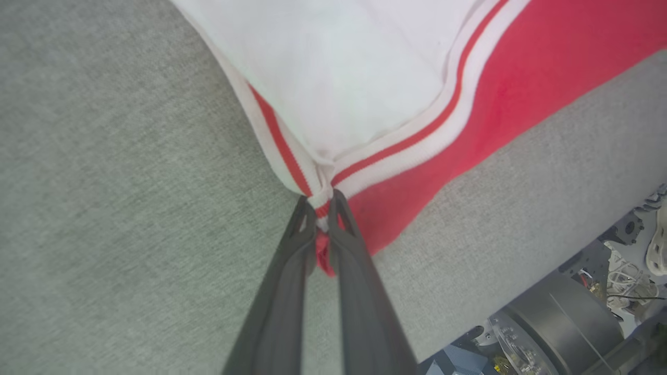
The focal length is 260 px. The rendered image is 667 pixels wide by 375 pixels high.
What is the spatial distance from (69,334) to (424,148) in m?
0.185

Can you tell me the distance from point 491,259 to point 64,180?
0.214 m

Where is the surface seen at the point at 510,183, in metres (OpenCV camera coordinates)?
(0.096, 0.003, 0.135)

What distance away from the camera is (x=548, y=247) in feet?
0.498

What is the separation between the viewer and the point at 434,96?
0.353 ft

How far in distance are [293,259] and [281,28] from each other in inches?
3.18

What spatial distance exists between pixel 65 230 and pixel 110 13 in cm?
8.9

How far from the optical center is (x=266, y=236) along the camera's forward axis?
0.373ft

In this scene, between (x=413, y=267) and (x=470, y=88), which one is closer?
(x=470, y=88)

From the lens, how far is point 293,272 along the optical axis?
0.068m

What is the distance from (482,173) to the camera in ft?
0.423

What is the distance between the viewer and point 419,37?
0.102 meters

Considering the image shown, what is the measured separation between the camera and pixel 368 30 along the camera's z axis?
98mm

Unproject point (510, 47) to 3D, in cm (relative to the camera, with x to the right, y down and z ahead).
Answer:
(7.8, -5.7, 10.8)

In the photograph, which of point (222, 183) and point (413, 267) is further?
point (413, 267)

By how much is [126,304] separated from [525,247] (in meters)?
0.215

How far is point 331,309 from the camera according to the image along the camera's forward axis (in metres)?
0.131

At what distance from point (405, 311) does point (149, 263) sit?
134mm

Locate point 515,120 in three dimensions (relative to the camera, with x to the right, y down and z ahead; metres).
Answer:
(0.086, -0.027, 0.118)

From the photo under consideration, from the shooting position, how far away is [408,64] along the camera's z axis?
0.103m

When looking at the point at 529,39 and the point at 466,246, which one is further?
the point at 466,246
